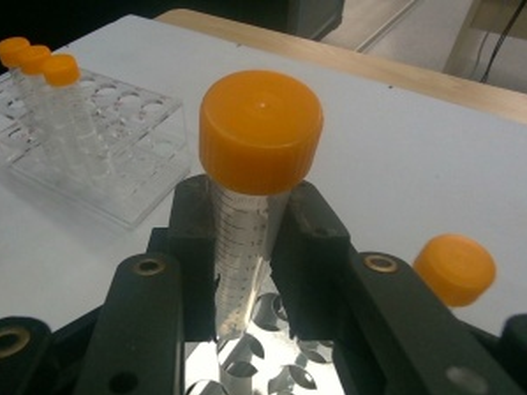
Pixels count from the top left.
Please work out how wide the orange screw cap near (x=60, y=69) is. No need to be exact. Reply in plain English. Width-wise, the orange screw cap near (x=60, y=69) comes in at 0.02 m.
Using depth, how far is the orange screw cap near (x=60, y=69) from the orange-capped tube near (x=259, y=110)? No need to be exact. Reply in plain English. The orange screw cap near (x=60, y=69) and the orange-capped tube near (x=259, y=110) sit about 0.20 m from each other.
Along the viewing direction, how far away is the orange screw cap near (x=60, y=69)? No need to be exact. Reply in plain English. The range from the camera to the orange screw cap near (x=60, y=69) is 0.23 m.
